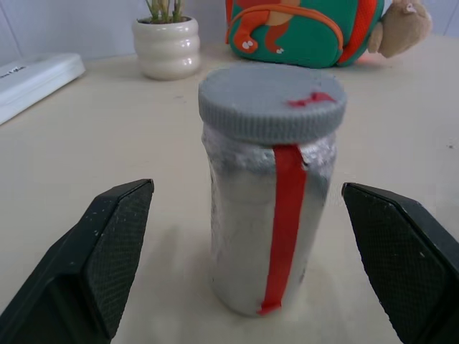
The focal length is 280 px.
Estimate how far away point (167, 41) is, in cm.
40.5
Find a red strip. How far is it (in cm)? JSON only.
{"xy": [290, 172], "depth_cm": 7.9}
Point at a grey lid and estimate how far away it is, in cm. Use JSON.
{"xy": [244, 97], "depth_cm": 7.9}
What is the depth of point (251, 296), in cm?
11.9
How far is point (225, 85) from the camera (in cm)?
8.6
